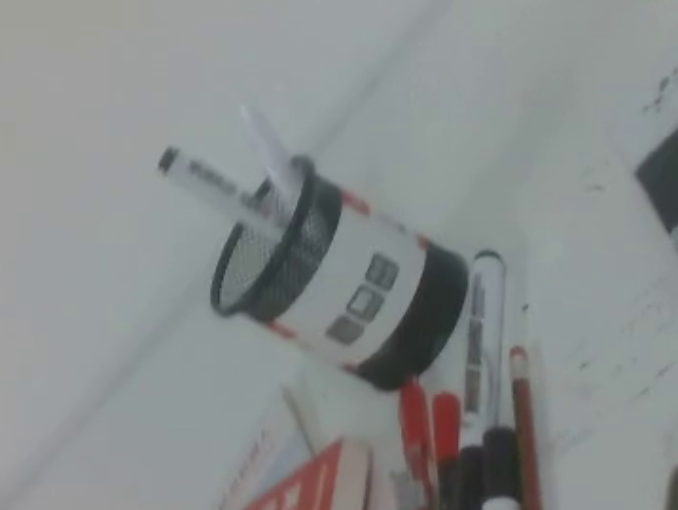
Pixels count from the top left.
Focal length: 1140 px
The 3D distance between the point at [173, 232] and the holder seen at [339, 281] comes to 18in.
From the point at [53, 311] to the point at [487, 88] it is 20in.
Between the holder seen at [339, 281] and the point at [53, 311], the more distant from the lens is the point at [53, 311].
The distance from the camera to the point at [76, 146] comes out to 36in.
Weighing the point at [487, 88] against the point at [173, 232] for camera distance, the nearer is the point at [487, 88].
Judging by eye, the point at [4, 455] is 46in from the camera.
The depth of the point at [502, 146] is 25in.
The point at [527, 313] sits 21in from the camera.
